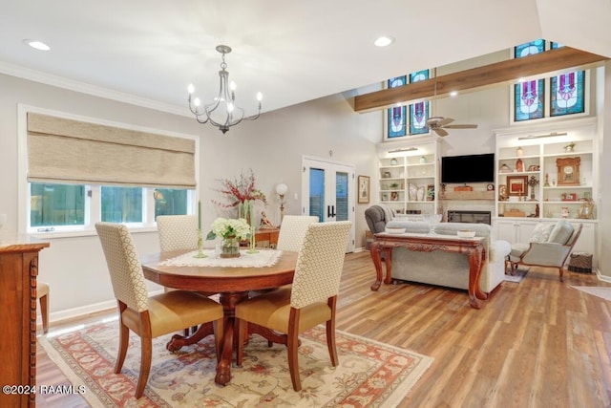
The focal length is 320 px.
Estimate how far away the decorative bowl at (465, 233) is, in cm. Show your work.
Endpoints: (456, 233), (475, 234)
Real size ~ 22.2 cm
Size in pixels = sqrt((475 - 456)**2 + (234 - 233)**2) = 19 px
Distance = focal length * real size / size in pixels = 320 * 22.2 / 19 = 373.9 cm
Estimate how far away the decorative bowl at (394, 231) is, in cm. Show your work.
Endpoints: (385, 231), (405, 231)
Real size ~ 27.4 cm
Size in pixels = 405 - 385 = 20 px
Distance = focal length * real size / size in pixels = 320 * 27.4 / 20 = 438.4 cm
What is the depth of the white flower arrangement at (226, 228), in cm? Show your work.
Endpoints: (210, 228), (251, 229)
Real size ~ 30.6 cm
Size in pixels = sqrt((251 - 210)**2 + (229 - 228)**2) = 41 px
Distance = focal length * real size / size in pixels = 320 * 30.6 / 41 = 238.8 cm
